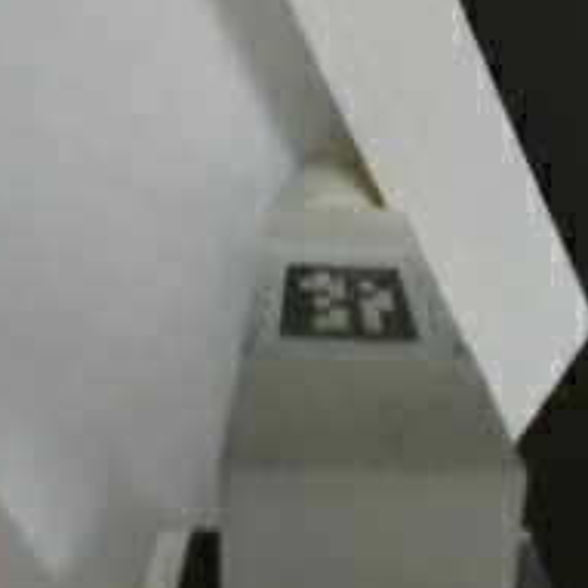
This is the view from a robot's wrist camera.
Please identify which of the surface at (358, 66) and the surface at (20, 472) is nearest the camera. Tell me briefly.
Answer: It's the surface at (358, 66).
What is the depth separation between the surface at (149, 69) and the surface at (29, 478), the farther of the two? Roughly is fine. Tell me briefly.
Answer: Just about 2 centimeters.
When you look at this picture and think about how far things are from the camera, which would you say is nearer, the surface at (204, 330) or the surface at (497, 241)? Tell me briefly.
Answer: The surface at (497, 241) is the nearer one.
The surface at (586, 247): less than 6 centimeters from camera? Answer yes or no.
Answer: no
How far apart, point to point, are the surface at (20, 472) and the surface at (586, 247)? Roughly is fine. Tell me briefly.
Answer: Straight line: 17 centimeters.
